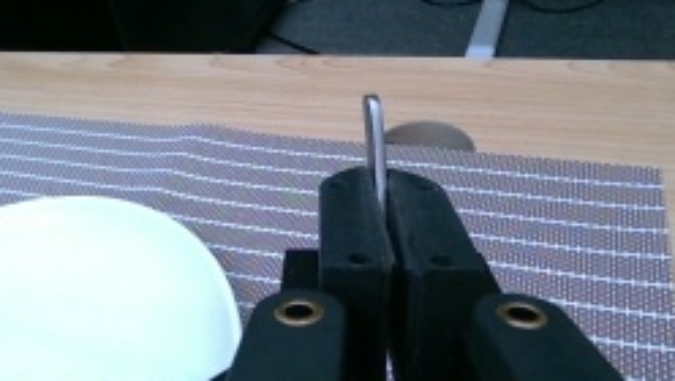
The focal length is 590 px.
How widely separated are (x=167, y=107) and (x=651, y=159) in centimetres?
24.9

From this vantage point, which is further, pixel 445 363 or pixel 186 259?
pixel 186 259

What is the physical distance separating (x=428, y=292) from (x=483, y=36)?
149.4cm

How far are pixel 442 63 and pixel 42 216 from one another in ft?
0.713

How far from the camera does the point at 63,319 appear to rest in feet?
0.745

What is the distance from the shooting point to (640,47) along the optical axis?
1.388 m

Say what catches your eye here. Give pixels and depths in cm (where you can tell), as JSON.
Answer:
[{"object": "slim metal utensil handle", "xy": [374, 129]}, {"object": "striped placemat", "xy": [567, 221], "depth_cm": 23.3}]

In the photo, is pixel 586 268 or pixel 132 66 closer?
pixel 586 268

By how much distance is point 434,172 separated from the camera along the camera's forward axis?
0.869 ft

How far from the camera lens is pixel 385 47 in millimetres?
1564

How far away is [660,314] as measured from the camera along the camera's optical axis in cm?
19.8

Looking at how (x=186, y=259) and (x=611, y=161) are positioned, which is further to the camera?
(x=611, y=161)

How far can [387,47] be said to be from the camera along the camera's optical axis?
1.561 m

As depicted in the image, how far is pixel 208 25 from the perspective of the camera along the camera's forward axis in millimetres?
1478

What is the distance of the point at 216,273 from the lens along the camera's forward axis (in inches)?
8.49

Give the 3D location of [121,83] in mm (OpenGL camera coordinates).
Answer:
(-136, 68, -369)

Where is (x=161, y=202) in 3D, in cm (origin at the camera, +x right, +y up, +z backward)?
(-8.3, -0.6, -27.7)

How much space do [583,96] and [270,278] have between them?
0.580ft
